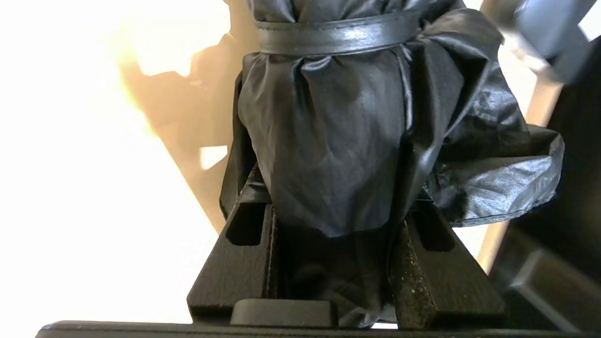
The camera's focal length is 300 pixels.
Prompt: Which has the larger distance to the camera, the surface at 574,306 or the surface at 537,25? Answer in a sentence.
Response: Between the surface at 574,306 and the surface at 537,25, the object deeper in the scene is the surface at 574,306.

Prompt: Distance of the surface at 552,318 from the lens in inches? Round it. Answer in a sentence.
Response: In this image, the depth of the surface at 552,318 is roughly 23 inches.

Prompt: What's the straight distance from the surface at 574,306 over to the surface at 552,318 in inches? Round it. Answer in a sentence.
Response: The surface at 552,318 lies at a distance from the surface at 574,306 of about 2 inches.

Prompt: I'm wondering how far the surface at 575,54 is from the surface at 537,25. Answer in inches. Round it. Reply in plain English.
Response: Straight-line distance, the surface at 537,25 to the surface at 575,54: 2 inches.

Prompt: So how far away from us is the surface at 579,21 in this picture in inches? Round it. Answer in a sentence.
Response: As far as I can tell, the surface at 579,21 is 7 inches from the camera.

